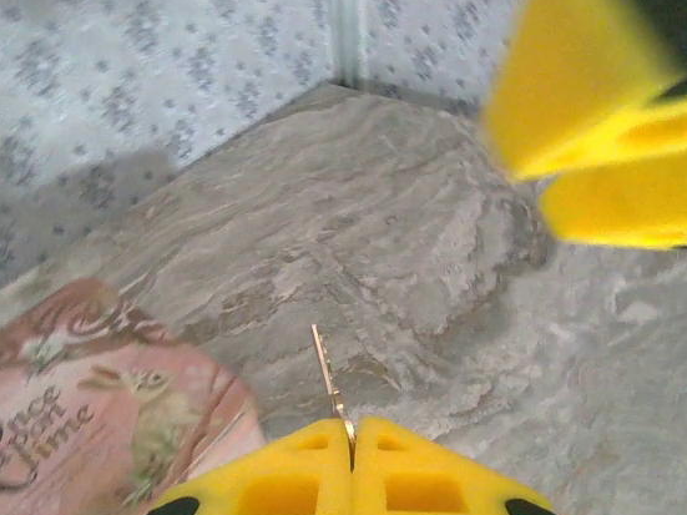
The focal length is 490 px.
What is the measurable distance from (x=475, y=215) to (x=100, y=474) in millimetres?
392

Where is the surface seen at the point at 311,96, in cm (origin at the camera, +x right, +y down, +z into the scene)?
(-4.8, -23.9, 72.9)

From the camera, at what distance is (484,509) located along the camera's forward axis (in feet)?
0.199

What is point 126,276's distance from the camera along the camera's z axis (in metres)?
0.470

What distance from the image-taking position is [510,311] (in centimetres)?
40.1

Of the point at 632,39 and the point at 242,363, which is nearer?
the point at 632,39

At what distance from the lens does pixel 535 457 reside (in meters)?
0.311

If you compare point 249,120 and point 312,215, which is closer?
point 312,215

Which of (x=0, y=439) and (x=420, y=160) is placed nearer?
(x=0, y=439)

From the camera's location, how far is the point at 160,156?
1.898 feet

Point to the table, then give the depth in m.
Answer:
(463,277), 0.433 m

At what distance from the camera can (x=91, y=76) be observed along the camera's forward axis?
1.590ft

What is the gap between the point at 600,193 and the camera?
5.04 inches

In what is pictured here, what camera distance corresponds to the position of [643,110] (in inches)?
2.69

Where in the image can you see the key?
[328, 370]

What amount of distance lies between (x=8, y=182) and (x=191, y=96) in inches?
8.79

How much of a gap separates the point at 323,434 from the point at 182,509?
0.028 metres

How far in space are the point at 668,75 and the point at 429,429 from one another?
303 millimetres

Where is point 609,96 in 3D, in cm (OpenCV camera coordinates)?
(3.8, -2.3, 7.0)
